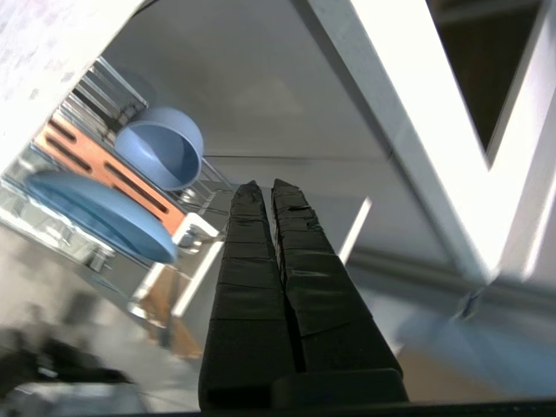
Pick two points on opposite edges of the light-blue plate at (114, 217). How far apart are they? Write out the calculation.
Real size ≈ 16.4 cm
Endpoints: (37, 173), (177, 254)
Apparent size = sqrt((177 - 37)^2 + (254 - 173)^2) = 162 px
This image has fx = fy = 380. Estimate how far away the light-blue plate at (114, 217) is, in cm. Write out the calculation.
Distance from the camera = focal length * real size / apparent size = 380 * 16.4 / 162 = 38.5 cm
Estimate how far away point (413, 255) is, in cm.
70.0
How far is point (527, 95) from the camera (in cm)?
59.8
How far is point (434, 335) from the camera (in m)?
0.762
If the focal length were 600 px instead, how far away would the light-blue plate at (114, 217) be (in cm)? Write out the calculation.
Distance from the camera = focal length * real size / apparent size = 600 * 16.4 / 162 = 60.7 cm
